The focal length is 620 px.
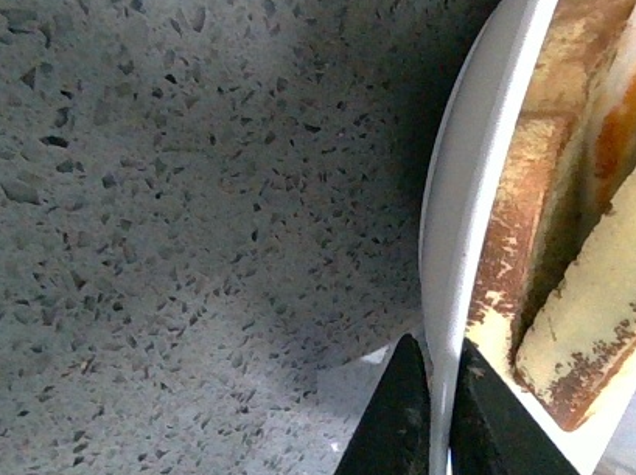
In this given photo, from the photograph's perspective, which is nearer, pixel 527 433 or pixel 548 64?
pixel 527 433

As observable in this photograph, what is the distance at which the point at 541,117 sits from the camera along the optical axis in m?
0.101

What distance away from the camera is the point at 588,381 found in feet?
0.377

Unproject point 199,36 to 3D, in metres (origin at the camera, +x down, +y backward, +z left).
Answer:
(-0.030, -0.093, 0.017)

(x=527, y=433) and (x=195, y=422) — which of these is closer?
(x=527, y=433)

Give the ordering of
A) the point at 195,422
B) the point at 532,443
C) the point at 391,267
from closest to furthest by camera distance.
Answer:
1. the point at 532,443
2. the point at 195,422
3. the point at 391,267

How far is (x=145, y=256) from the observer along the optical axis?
101mm

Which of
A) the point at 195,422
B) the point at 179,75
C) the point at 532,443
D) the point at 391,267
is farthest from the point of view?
the point at 391,267

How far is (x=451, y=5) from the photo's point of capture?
0.128 m

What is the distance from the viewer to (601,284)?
10.9 cm

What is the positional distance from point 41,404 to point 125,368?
0.014 meters

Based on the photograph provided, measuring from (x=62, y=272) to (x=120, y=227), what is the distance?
0.40 inches

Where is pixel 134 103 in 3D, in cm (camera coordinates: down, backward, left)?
(-1.9, -9.0, 2.6)

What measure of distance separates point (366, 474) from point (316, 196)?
6.3cm

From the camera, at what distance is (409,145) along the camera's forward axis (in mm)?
134

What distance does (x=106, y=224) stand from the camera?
9.4 cm

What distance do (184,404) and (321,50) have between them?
0.070 meters

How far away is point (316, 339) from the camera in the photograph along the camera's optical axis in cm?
14.0

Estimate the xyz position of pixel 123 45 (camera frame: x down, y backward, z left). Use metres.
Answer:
(-0.026, -0.086, 0.026)

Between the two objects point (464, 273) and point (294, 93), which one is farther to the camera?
point (294, 93)

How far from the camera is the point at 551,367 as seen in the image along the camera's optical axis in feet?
0.394

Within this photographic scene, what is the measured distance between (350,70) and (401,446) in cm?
7.0

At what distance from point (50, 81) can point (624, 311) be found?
0.319 feet
